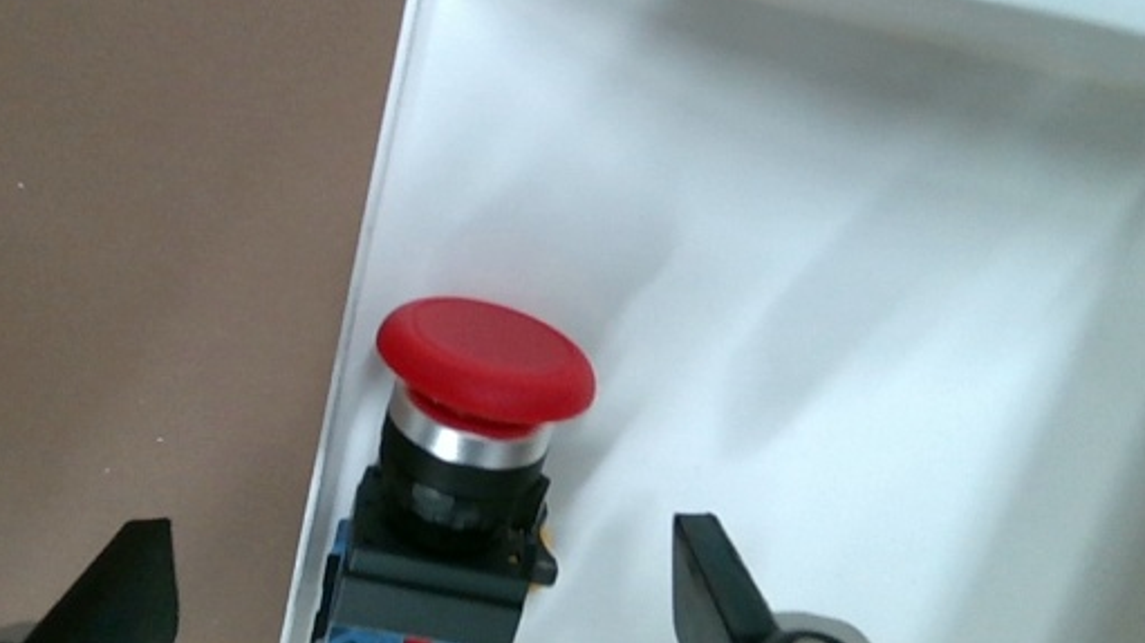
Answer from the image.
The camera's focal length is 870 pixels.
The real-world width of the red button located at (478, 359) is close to 0.048 metres.
